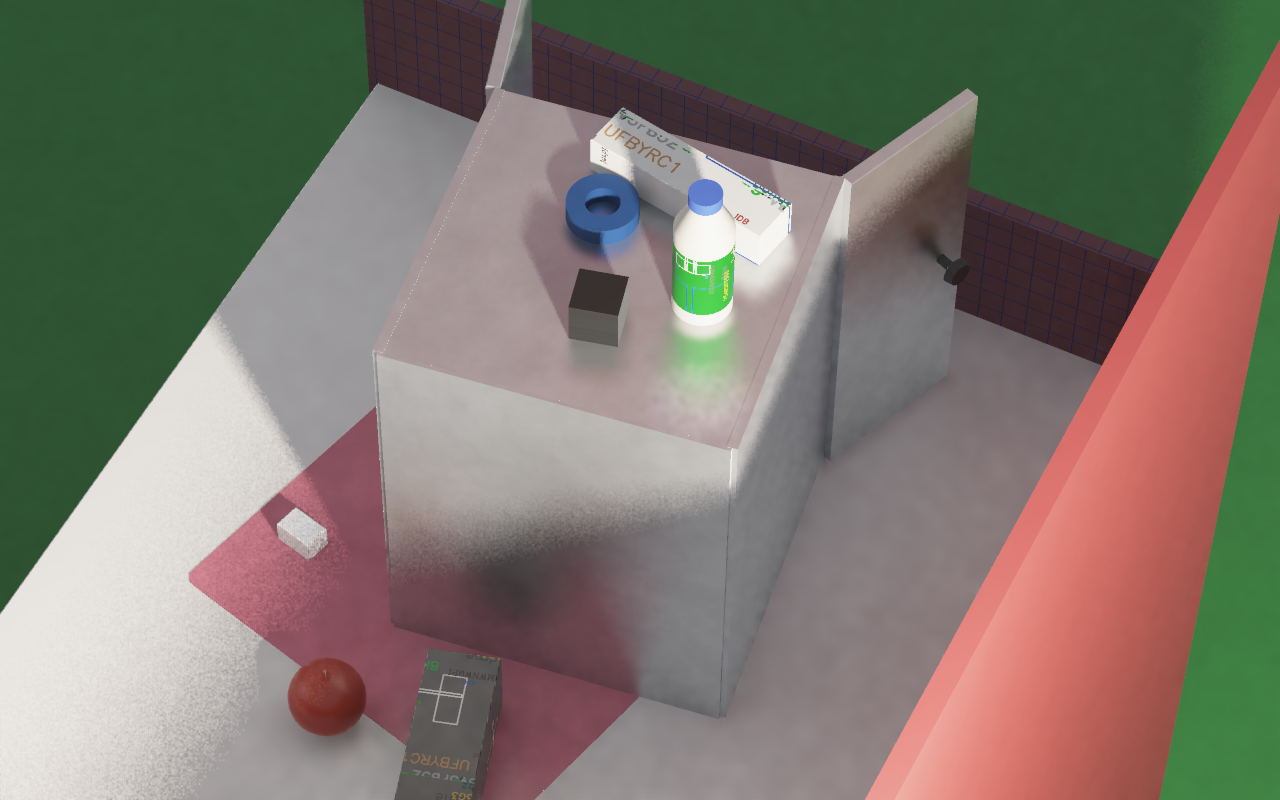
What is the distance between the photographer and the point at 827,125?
5514 mm

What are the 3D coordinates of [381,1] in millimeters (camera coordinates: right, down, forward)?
(-263, -406, 4318)

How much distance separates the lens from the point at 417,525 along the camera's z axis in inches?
152.24

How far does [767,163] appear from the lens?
12.504 feet

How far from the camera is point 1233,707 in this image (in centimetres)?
498.1

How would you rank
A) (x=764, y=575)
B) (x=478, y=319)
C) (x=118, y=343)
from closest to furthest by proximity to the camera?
(x=478, y=319) → (x=764, y=575) → (x=118, y=343)

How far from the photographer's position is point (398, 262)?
14.051 feet

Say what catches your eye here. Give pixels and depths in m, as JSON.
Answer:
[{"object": "bottle", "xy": [703, 256], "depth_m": 3.622}, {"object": "box", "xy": [681, 166], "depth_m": 3.755}]

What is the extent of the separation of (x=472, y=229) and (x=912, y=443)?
1.976 ft

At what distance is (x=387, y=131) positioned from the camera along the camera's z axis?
4.387 m

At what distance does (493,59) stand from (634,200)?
0.735ft

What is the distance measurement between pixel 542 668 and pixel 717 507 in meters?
0.374

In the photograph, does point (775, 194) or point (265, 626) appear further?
point (265, 626)

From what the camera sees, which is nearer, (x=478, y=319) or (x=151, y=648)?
(x=478, y=319)

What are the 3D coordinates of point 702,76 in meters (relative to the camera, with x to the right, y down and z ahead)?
(0.082, -0.425, 5.563)

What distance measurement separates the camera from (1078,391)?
419.3 centimetres

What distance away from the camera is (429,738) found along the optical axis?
12.646 feet

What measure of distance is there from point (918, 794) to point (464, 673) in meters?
0.688
